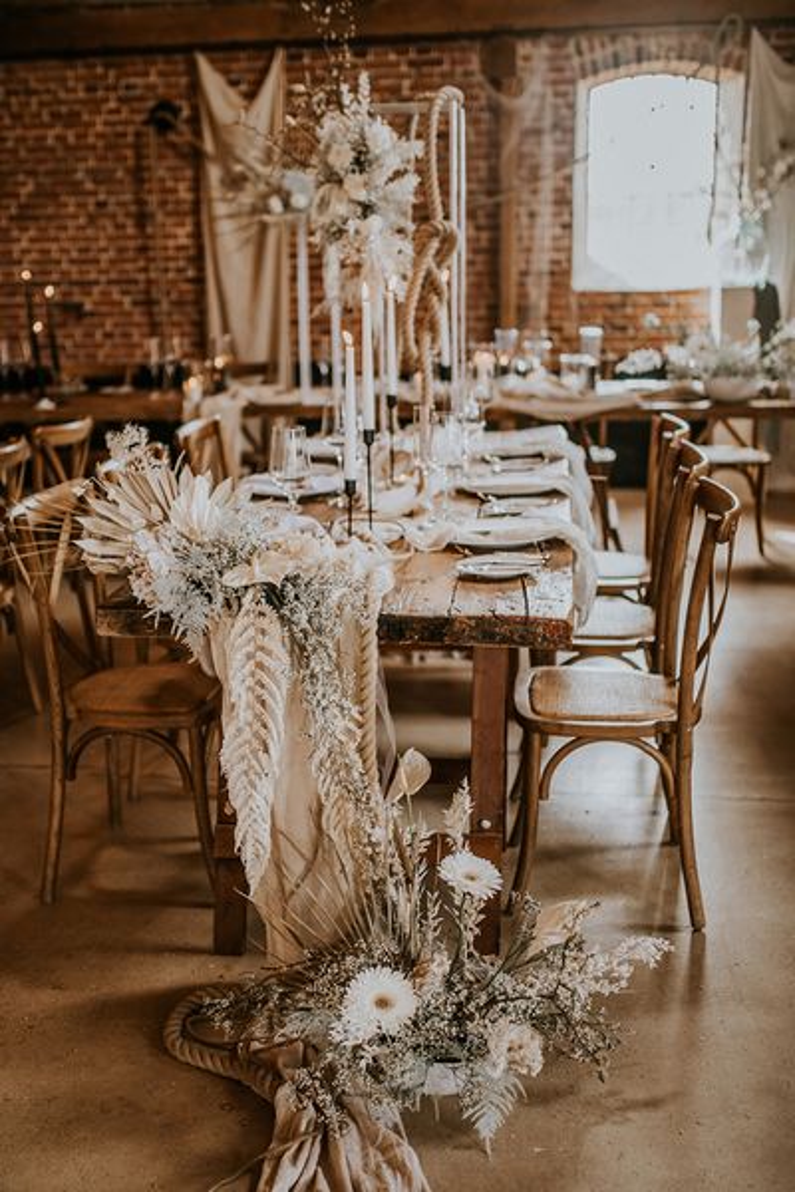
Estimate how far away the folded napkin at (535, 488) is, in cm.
361.5
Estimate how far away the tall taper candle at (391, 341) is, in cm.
333.6
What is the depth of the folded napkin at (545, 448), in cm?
431.6
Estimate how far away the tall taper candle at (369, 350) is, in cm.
275.4
